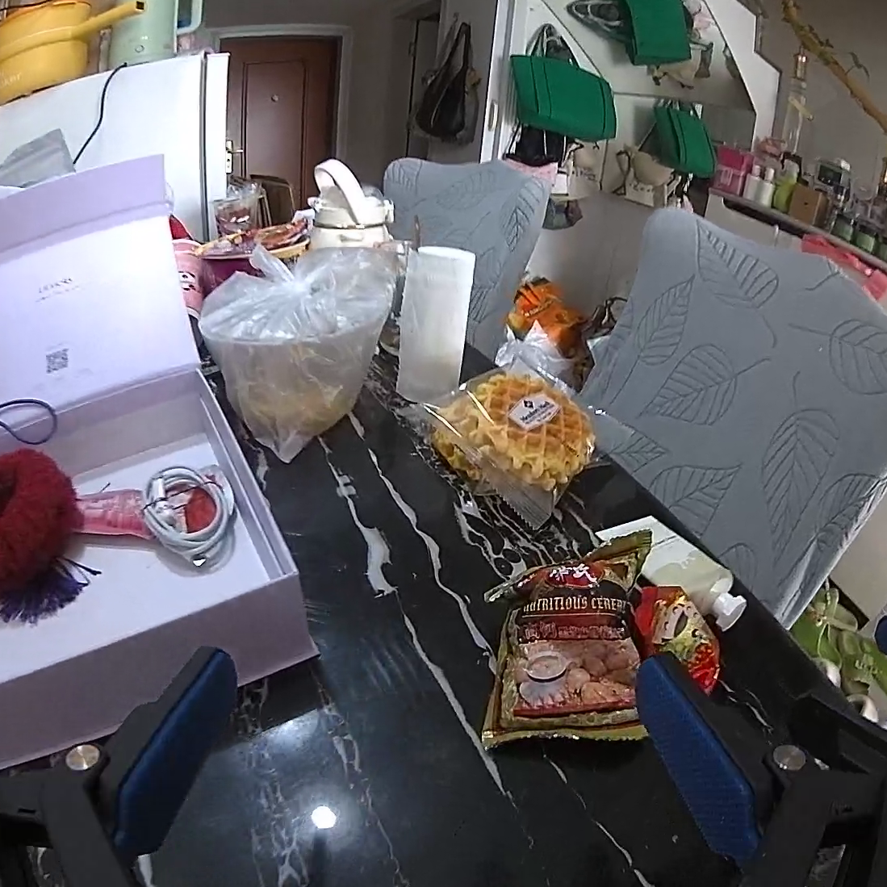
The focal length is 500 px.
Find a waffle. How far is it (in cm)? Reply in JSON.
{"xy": [507, 420], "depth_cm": 30.2}
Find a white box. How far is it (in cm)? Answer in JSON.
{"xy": [72, 266], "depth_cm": 30.9}
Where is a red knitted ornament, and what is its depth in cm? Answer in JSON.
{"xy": [5, 529], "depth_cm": 19.8}
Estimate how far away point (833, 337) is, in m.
0.379
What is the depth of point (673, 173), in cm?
178.6
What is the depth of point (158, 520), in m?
0.255
